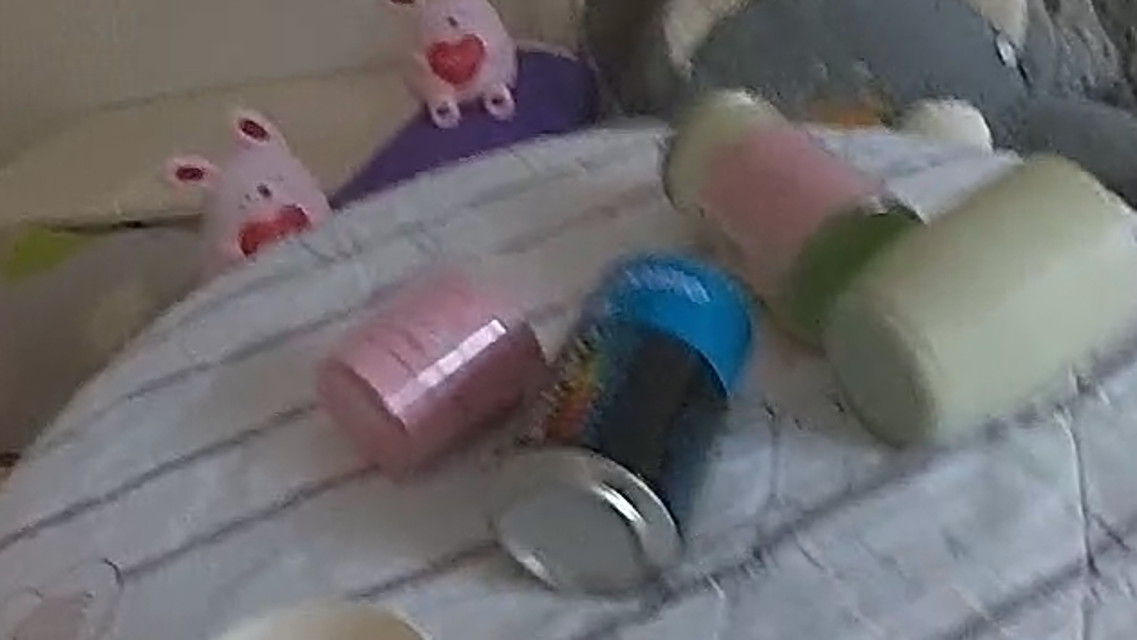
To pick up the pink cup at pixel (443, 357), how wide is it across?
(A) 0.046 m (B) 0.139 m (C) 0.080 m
C
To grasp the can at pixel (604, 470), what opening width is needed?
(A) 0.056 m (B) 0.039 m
A
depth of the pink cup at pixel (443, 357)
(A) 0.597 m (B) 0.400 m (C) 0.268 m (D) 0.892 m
B
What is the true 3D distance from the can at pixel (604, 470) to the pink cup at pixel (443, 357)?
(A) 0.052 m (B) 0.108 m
B
